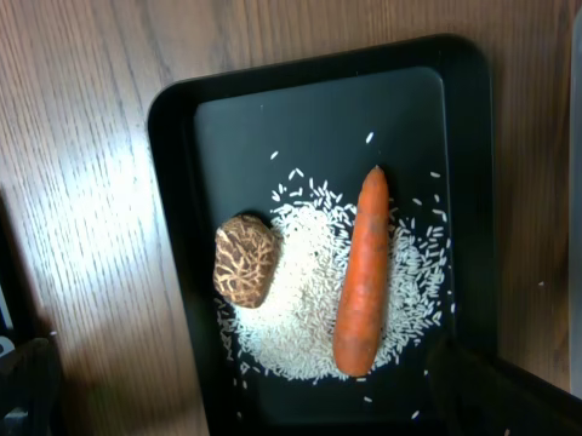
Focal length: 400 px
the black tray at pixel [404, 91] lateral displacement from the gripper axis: right: 9.8 centimetres
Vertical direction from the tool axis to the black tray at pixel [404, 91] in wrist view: up
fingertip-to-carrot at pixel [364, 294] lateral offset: right: 7.7 centimetres
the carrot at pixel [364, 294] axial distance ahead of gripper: 13.3 centimetres
